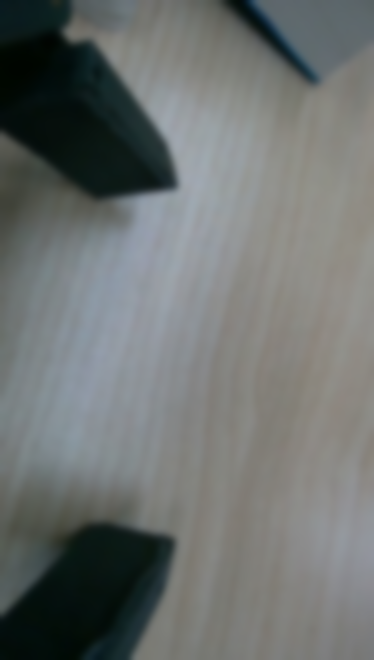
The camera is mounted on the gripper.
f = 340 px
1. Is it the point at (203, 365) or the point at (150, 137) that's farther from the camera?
the point at (203, 365)
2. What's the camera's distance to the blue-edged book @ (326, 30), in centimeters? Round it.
11 centimeters
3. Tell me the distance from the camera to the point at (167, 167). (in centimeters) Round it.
8 centimeters
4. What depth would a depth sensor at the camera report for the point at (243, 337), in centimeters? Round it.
12 centimeters
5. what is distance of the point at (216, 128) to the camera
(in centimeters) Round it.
11 centimeters
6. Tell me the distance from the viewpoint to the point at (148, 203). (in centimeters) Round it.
10 centimeters
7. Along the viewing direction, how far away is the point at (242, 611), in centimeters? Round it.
12 centimeters
